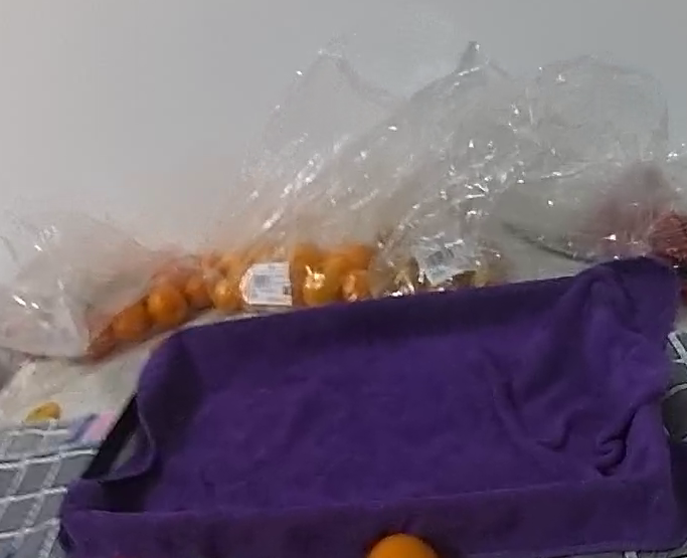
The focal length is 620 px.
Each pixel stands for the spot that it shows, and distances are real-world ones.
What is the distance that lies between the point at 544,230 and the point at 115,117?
463 mm

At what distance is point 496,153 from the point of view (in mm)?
455

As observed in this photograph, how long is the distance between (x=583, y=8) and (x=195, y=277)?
0.446 metres

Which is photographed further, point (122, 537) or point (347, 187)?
point (347, 187)

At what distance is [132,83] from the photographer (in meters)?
0.610

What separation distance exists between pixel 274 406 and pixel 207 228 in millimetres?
291

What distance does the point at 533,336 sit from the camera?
396 millimetres

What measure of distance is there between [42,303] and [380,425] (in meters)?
0.317

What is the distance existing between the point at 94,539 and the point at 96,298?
268mm

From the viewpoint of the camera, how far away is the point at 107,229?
1.801 feet

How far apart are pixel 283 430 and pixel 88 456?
0.166m

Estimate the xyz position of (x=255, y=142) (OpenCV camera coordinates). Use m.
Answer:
(-0.081, -0.121, 0.542)

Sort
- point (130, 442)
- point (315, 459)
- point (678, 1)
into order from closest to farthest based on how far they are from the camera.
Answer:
point (315, 459) → point (130, 442) → point (678, 1)

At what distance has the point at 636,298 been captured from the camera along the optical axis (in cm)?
40.4

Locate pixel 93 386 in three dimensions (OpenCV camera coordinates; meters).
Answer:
(-0.232, 0.085, 0.527)

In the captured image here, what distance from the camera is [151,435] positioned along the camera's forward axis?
38.8cm

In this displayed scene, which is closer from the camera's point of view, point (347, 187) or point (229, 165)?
point (347, 187)

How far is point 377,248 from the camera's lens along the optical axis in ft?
1.782

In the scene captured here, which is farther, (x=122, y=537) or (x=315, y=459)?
(x=315, y=459)

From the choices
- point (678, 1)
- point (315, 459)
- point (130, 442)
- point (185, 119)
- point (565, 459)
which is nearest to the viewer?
point (565, 459)

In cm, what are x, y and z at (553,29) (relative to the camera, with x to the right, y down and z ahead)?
(17.5, -23.5, 51.5)

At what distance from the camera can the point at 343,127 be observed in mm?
530

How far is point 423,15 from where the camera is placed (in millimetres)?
535
